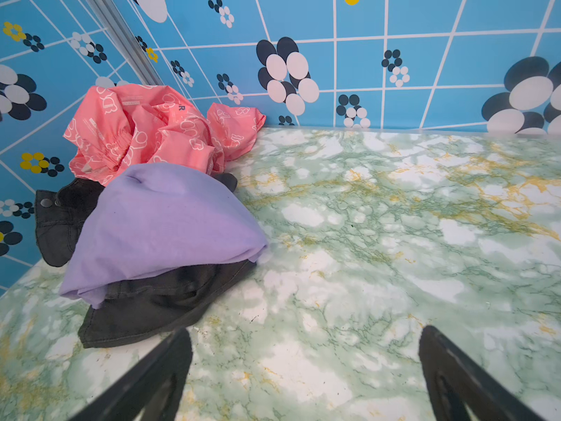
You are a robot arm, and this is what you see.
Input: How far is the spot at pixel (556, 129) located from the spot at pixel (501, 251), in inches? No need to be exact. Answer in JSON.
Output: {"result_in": 12}
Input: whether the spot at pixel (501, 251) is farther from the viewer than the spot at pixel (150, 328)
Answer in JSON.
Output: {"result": false}
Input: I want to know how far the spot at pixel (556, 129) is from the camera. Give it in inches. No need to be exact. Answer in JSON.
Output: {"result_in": 15}
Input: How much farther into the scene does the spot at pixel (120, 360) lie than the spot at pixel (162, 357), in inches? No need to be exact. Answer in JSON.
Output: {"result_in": 11}
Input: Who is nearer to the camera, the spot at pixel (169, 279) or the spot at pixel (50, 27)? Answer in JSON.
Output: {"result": "spot at pixel (169, 279)"}
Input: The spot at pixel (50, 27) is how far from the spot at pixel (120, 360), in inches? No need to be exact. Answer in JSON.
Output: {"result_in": 27}
